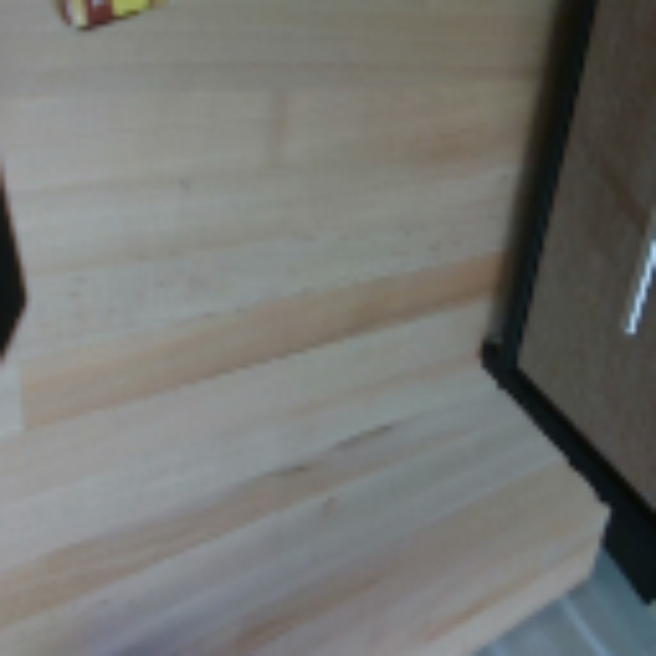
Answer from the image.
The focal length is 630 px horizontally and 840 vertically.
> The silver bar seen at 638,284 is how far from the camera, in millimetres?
447mm
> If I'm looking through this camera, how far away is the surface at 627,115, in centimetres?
46.9cm
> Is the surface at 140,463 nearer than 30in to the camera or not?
yep
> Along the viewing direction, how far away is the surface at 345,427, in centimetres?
54.4cm
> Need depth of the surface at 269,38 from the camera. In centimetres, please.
38.9cm
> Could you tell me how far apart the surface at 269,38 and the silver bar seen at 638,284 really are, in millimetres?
282mm
